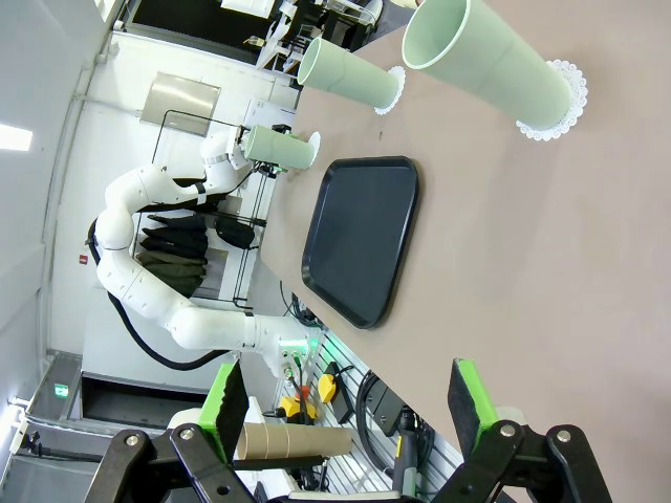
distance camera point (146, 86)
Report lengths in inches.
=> 142.6 in or so.
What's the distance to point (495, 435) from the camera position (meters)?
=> Depth: 0.092 m.
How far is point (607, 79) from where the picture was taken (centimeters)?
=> Around 26.3 cm.
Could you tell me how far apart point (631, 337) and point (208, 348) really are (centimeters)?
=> It's about 92.7 cm.
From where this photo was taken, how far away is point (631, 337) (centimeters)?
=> Point (631, 337) sits about 22.9 cm away.
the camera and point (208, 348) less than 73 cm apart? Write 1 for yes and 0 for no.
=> 0
